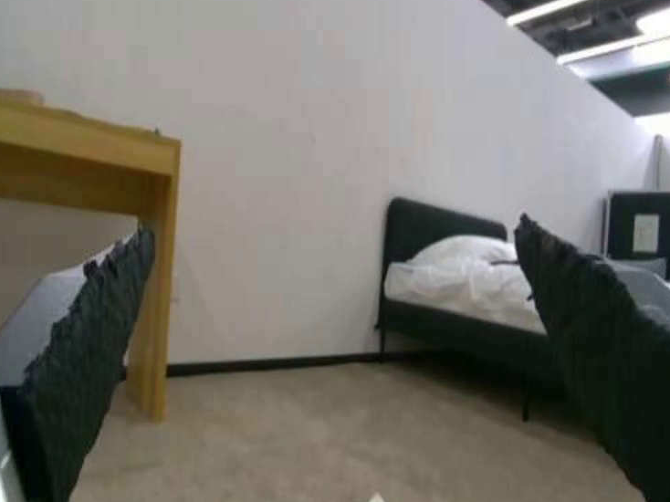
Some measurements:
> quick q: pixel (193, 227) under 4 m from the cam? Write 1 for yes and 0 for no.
1
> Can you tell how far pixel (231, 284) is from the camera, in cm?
Maybe 229.0 cm.
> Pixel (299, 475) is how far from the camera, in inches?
The depth is 54.9 in.
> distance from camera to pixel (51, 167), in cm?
Roughly 158.4 cm.
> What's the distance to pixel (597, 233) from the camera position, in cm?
Roughly 522.1 cm from the viewpoint.
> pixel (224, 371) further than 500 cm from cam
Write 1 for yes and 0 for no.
0
